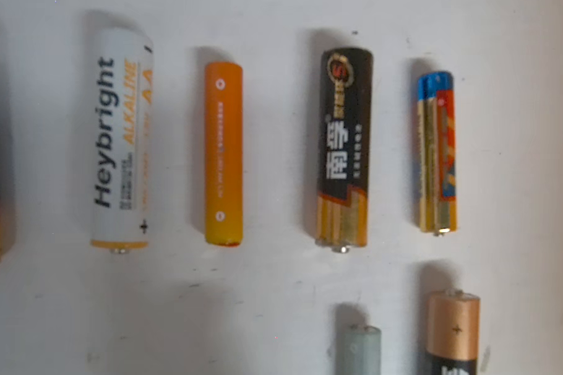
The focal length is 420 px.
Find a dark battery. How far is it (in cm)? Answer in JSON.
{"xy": [346, 64], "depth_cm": 10.5}
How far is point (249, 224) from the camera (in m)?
0.115
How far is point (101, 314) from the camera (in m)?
0.110
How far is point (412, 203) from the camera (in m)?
0.124
